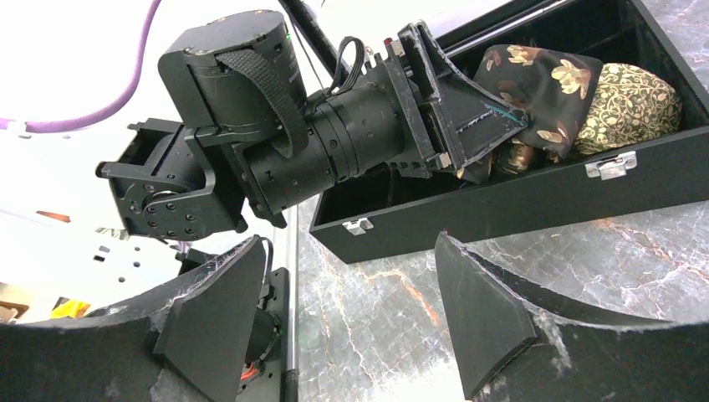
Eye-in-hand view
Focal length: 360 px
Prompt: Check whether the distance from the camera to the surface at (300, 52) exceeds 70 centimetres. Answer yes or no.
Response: no

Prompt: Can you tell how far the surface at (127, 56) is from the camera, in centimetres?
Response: Estimated at 50.5 centimetres.

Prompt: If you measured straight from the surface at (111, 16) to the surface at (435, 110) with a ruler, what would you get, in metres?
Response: The distance is about 0.477 metres.

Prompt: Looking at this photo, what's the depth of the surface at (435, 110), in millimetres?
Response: Estimated at 231 millimetres.

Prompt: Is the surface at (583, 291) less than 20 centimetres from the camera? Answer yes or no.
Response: no

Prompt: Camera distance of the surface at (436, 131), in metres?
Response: 0.238 metres from the camera.

